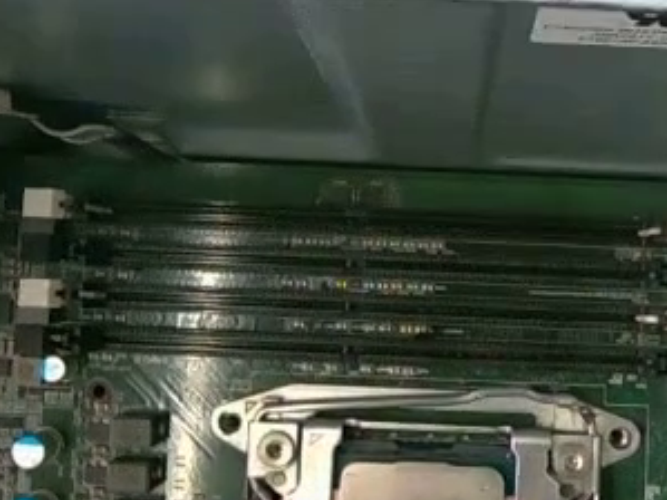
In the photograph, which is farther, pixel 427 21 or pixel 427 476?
pixel 427 476

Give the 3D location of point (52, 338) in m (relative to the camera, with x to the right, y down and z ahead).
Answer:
(-0.063, 0.020, 0.212)

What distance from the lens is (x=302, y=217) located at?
217mm

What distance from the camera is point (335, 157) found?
20.8 centimetres

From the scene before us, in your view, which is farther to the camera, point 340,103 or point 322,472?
point 322,472

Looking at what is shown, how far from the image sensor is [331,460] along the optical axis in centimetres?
20.8

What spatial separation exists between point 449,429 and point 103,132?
103 mm

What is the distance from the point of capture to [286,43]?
0.13 meters

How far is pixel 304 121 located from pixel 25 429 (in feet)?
0.35

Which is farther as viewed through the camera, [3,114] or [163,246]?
[163,246]

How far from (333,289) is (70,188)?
0.224 feet

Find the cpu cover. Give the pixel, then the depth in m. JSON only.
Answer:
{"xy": [422, 427], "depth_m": 0.206}

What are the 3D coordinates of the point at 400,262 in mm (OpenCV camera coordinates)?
(16, 3, 213)

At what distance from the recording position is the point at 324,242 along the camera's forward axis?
8.52 inches

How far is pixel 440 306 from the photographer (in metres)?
0.21

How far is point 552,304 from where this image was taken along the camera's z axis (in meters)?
0.21

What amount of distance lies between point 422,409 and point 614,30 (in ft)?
0.41

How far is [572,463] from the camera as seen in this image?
0.664ft
